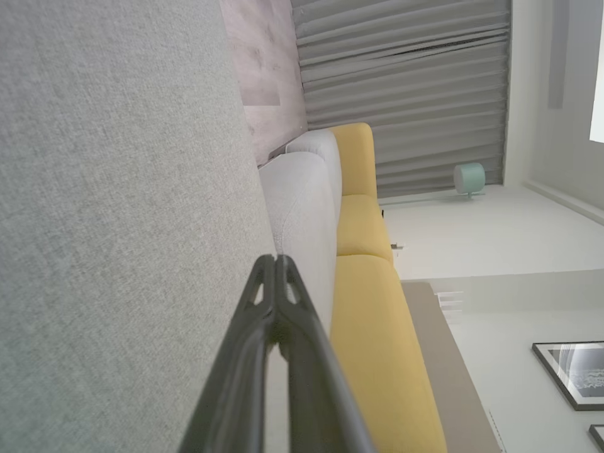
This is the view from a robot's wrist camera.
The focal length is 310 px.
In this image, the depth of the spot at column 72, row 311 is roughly 4 inches.
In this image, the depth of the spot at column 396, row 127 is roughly 139 inches.
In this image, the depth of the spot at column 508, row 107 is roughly 129 inches.
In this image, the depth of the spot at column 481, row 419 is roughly 44 inches.
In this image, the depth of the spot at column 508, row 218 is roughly 108 inches.
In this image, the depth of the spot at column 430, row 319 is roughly 66 inches.
